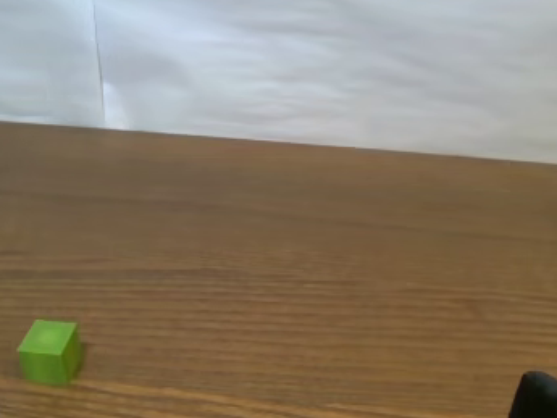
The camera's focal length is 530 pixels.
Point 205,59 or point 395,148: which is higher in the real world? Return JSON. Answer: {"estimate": "point 205,59"}
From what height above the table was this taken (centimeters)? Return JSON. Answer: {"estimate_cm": 25.2}
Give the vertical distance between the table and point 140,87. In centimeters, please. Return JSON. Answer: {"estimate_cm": 5.5}
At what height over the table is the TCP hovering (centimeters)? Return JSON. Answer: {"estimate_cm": 17.2}
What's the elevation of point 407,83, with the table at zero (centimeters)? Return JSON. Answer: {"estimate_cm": 8.1}
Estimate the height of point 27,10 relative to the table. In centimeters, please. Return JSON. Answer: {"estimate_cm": 13.3}
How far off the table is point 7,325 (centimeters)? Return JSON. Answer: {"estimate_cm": 0.0}
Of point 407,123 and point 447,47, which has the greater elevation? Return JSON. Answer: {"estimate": "point 447,47"}
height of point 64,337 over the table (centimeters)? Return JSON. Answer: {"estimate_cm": 3.0}
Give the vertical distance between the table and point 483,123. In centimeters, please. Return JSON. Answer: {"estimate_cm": 4.2}
